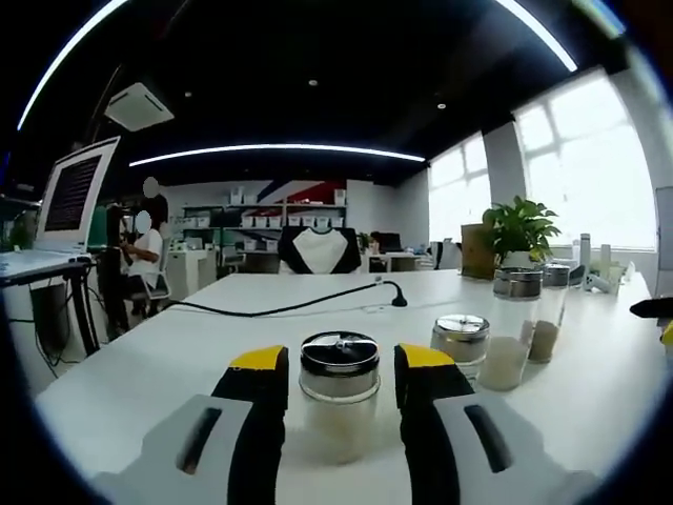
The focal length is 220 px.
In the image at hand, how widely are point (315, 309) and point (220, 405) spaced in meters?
0.42

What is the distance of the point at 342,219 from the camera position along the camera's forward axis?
4.92 meters

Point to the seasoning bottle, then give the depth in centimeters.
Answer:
(338, 405), 9.2 centimeters

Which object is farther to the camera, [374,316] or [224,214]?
[224,214]

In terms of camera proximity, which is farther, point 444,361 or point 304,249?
point 304,249

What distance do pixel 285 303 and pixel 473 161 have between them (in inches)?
132.19

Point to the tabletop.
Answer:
[148, 368]

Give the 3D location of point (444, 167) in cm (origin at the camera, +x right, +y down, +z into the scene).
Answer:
(176.6, -145.0, 346.1)

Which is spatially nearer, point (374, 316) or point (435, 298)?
point (374, 316)

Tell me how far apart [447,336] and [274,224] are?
191.60 inches

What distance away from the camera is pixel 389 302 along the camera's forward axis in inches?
20.83

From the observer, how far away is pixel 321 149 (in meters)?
4.01

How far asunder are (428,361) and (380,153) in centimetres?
389.9

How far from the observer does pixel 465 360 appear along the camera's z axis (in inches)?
4.70

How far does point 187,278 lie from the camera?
2.47m

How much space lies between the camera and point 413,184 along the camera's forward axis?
4459mm

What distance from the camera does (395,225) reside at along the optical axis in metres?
5.14

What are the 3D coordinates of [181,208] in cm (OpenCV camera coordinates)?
(-376.9, -95.1, 407.6)

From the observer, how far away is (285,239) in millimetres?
1225
